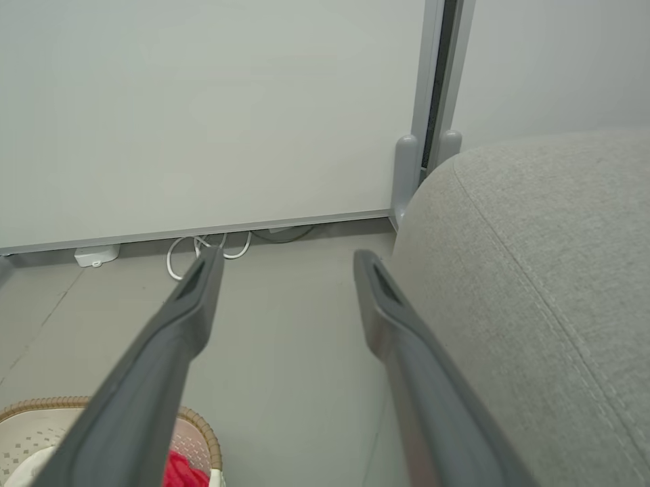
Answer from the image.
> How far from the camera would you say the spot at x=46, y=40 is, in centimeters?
It's about 45.0 centimeters away.
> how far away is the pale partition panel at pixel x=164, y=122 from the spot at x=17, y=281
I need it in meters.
Estimated: 0.564 meters.
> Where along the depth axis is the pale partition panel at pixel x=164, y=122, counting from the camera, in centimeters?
55.1 centimeters, roughly.
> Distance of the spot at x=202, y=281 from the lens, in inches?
It's about 3.4 inches away.
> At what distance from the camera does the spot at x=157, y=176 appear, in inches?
I'd estimate 24.2 inches.
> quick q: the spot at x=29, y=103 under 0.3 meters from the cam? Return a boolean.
false
